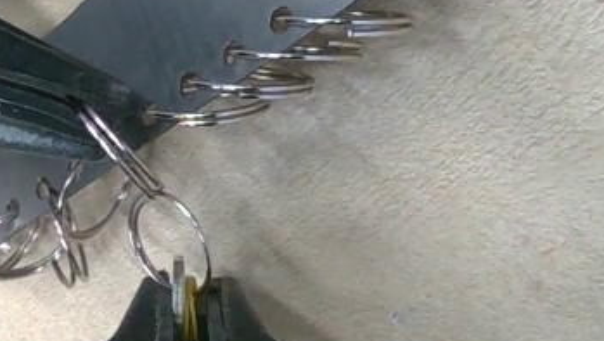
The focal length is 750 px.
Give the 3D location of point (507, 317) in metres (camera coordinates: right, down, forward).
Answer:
(0.036, 0.026, 0.140)

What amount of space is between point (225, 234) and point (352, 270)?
28 millimetres

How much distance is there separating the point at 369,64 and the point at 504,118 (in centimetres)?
2.5

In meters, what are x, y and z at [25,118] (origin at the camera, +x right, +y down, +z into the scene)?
(-0.042, -0.008, 0.109)

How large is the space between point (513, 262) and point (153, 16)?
0.079m

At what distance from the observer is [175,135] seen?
0.158 m

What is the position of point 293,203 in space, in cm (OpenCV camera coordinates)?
(-0.2, 0.6, 15.1)

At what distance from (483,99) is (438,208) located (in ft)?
0.070

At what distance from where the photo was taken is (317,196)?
0.487 feet

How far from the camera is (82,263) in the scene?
175 mm

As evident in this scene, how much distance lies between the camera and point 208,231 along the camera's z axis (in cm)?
16.0

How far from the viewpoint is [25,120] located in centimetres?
10.9

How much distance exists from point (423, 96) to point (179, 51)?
0.045 meters

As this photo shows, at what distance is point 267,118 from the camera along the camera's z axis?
14.8cm

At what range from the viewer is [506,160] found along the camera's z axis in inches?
5.24

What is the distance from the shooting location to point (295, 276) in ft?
0.506

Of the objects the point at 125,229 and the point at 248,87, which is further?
the point at 125,229

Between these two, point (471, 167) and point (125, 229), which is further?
point (125, 229)

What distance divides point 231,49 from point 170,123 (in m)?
0.019

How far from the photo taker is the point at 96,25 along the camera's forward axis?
0.484 ft

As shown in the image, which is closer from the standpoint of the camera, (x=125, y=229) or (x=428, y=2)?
(x=428, y=2)
